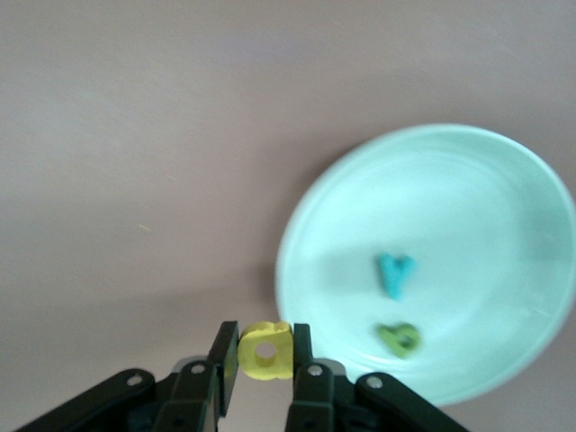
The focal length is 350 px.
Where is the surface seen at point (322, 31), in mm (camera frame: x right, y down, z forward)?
(20, -112, 209)

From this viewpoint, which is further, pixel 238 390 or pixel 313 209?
pixel 238 390

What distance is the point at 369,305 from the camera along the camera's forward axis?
9.89 inches

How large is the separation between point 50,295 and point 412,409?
0.25m

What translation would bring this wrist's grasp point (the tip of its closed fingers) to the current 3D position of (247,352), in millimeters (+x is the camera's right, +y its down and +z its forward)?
(-8, -2, -15)

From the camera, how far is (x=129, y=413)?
10.1 centimetres

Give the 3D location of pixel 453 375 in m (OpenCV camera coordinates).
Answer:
(0.122, 0.119, 0.258)

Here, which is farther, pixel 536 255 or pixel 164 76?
pixel 536 255

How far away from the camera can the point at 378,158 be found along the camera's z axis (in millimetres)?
214

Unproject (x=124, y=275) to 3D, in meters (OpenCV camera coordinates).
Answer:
(-0.116, 0.041, 0.244)

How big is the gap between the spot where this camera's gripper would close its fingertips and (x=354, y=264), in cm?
9.9

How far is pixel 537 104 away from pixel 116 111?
270 mm

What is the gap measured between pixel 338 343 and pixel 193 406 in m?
0.18

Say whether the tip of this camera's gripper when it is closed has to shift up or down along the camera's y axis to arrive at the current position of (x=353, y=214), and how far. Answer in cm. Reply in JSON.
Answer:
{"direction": "up", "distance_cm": 6.2}

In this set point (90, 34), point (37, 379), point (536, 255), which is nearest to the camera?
point (90, 34)

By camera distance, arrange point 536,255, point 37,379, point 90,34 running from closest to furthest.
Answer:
point 90,34, point 536,255, point 37,379

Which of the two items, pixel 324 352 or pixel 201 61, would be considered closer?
pixel 201 61

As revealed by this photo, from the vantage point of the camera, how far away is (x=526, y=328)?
0.25m

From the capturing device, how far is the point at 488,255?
0.804ft

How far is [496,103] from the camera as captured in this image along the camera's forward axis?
0.22 m

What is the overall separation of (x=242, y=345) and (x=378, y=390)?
6.5 cm

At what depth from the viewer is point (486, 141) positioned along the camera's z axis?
0.21 meters

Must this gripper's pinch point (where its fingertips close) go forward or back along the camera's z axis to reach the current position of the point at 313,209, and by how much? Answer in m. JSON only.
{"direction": "forward", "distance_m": 0.052}

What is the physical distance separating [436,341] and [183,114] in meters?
0.24

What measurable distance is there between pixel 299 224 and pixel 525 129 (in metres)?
0.16

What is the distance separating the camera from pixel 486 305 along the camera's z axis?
255 mm

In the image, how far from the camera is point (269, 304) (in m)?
0.25
